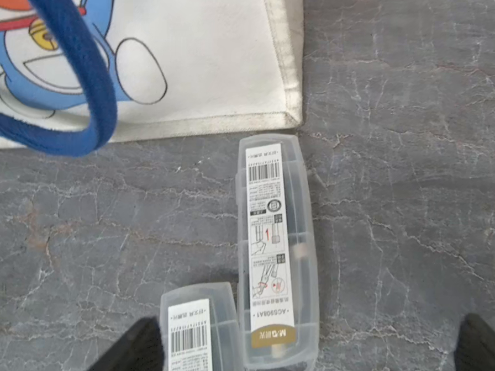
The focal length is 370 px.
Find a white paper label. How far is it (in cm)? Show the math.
Location: (266, 189)
Edge pixels: (248, 246), (287, 244)
Size in the image = sqrt((287 - 248)**2 + (246 - 244)**2) = 39 px
Physical size ~ 2.4 cm
Distance = focal length * physical size / size in the image = 370 * 2.4 / 39 = 22.8 cm
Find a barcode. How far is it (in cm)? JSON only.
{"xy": [188, 339], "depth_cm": 21.4}
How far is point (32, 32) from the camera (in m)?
0.231
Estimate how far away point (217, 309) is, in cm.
21.8
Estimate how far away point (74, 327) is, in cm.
23.8
